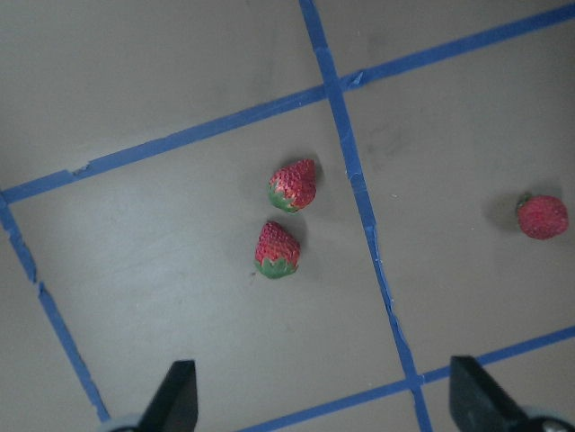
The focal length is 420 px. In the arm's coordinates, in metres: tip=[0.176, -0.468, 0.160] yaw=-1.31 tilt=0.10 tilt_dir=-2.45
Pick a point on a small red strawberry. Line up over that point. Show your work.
Small red strawberry: pixel (278, 247)
Going straight down, the gripper lands at: (300, 264)
Gap right in the picture ≈ -0.015 m
Gap up in the picture ≈ 0.014 m
Picture right, in the arm's axes = (cos(yaw), sin(yaw)) = (cos(-1.31), sin(-1.31)) = (0.258, -0.966)
Picture up, in the arm's axes = (-sin(yaw), cos(yaw)) = (0.966, 0.258)
Move = gap right · picture right + gap up · picture up = -0.015 · (0.258, -0.966) + 0.014 · (0.966, 0.258) = (0.010, 0.018) m
Target = tip + move = (0.176, -0.468) + (0.010, 0.018) = (0.186, -0.450) m
Length of the move = √(0.010² + 0.018²) = 0.021 m
Lined up before moving (within 0.02 m)? 0.021 ≥ 0.02, so no
